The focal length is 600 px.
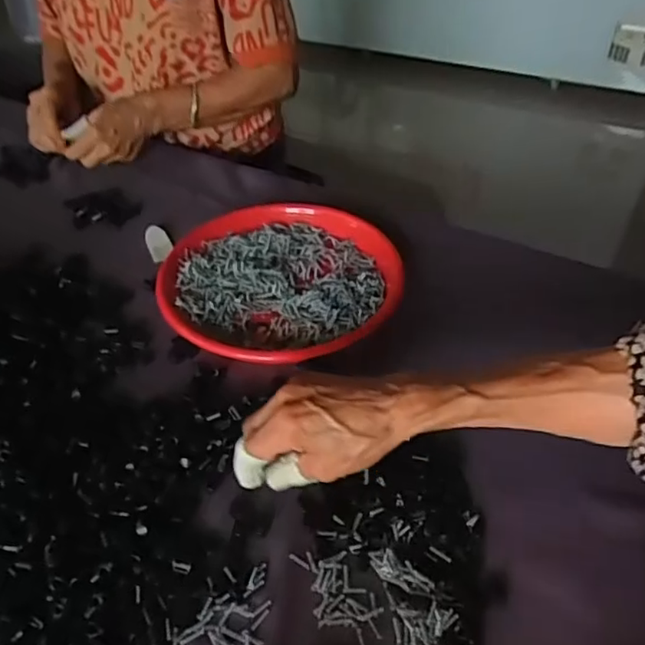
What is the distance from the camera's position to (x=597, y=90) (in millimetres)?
1995

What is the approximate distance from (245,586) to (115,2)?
73.1cm

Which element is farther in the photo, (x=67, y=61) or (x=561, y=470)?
(x=67, y=61)

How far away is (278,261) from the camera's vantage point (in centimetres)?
64.0

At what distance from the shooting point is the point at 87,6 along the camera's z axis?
80.0 cm

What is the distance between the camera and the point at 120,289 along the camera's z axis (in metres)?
0.61

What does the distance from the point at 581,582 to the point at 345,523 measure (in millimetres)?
160

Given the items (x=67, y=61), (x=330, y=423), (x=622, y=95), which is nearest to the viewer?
(x=330, y=423)

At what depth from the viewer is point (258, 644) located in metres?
0.36

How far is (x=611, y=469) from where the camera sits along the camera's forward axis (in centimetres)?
44.9

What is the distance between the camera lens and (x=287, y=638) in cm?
36.8

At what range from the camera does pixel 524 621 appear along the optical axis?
376 mm

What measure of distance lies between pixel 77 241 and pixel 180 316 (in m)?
0.20

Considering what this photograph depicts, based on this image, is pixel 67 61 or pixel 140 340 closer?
pixel 140 340

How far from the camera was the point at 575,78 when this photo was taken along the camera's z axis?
6.591ft

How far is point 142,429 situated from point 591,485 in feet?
1.13

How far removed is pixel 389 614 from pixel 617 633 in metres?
0.14

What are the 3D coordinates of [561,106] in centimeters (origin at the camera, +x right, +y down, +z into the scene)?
(80.1, -72.6, 206.8)

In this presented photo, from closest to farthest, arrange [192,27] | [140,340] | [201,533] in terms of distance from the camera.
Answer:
[201,533], [140,340], [192,27]

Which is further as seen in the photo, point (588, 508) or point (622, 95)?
point (622, 95)

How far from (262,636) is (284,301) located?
30.9 cm

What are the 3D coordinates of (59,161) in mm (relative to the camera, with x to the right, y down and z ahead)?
(-352, -215, 800)

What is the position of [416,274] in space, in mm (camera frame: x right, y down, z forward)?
(92, -47, 595)
